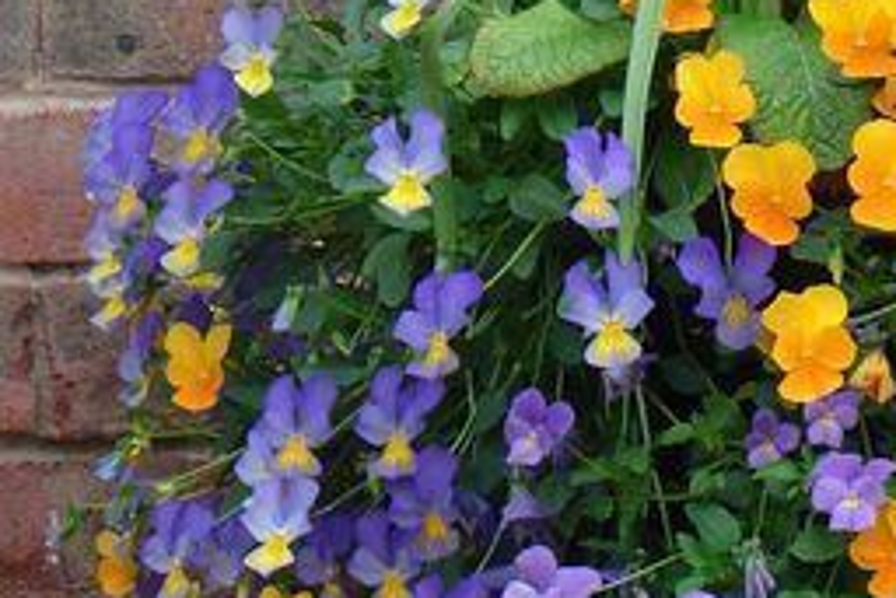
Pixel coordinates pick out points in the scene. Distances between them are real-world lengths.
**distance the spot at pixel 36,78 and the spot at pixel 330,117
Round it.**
About 1 ft

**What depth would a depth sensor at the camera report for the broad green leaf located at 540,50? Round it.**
About 7 ft

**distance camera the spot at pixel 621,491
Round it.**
About 7 ft

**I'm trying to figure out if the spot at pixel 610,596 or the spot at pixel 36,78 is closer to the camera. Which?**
The spot at pixel 610,596

